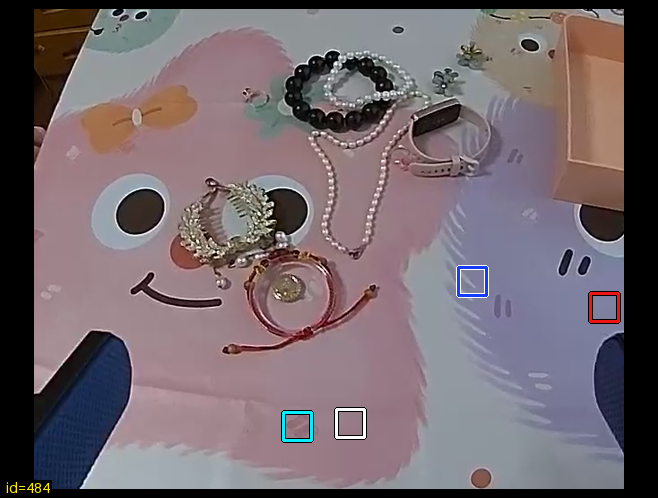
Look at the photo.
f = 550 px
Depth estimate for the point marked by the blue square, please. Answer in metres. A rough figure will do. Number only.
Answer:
0.37
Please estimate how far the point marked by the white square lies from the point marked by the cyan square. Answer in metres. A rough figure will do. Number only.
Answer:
0.03
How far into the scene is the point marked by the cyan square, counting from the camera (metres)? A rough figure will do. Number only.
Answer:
0.34
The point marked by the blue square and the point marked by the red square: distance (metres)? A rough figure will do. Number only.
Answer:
0.10
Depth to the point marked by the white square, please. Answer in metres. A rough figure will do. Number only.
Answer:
0.34
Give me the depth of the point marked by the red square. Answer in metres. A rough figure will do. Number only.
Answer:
0.35
